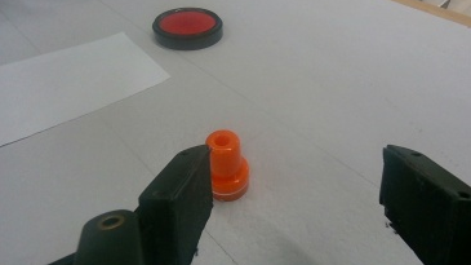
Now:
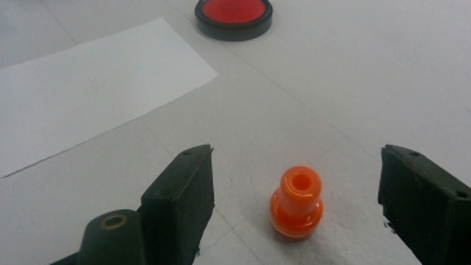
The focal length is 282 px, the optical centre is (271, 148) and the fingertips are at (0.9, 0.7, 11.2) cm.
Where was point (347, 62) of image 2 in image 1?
[287, 65]
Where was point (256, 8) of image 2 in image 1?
[207, 22]
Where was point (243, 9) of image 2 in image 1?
[195, 23]
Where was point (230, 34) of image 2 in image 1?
[183, 44]
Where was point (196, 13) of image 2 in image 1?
[154, 27]
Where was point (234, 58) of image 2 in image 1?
[186, 64]
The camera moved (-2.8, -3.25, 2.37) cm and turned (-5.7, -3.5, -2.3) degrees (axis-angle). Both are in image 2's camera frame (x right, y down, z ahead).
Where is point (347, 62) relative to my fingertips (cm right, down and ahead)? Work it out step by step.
In image 1: (287, 65)
Lens distortion: small
Corrected for the turn = (287, 65) rotated by (5.7, 3.5, 2.3) degrees = (309, 34)
Shift in x = 309 - 347 = -38 px
Pixels from centre = 309 - 271 = 38 px
Depth = (focal length * move right - pixels from centre * move ahead) / shift = (282 * (-2.8) - 38 * 2.37) / (-38) = (-789.6 - 90.06) / (-38) = -879.66 / (-38) = 23.1 cm
Right of the camera = (x - centre x) * depth / focal length = (347 - 271) * 23.1 / 282 = 6.2 cm
Down from the camera = (y - centre y) * depth / focal length = (62 - 148) * 23.1 / 282 = -7.0 cm
Offset = (right, down, depth) - fingertips = (6.2, -7.0, 23.1) - (0.9, 0.7, 11.2) = (5.3, -7.7, 11.9) cm
Is that point where the fingertips would close? no
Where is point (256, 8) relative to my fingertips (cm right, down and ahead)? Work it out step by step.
In image 1: (207, 22)
Lens distortion: small
Corrected for the turn = (207, 22) rotated by (5.7, 3.5, 2.3) degrees = (228, -14)
Shift in x = 228 - 256 = -28 px
Pixels from centre = 228 - 271 = -43 px
Depth = (focal length * move right - pixels from centre * move ahead) / shift = (282 * (-2.8) - (-43) * 2.37) / (-28) = (-789.6 - (-101.91)) / (-28) = -687.69 / (-28) = 24.6 cm
Right of the camera = (x - centre x) * depth / focal length = (256 - 271) * 24.6 / 282 = -1.3 cm
Down from the camera = (y - centre y) * depth / focal length = (8 - 148) * 24.6 / 282 = -12.2 cm
Offset = (right, down, depth) - fingertips = (-1.3, -12.2, 24.6) - (0.9, 0.7, 11.2) = (-2.2, -12.9, 13.4) cm
Is that point where the fingertips would close? no
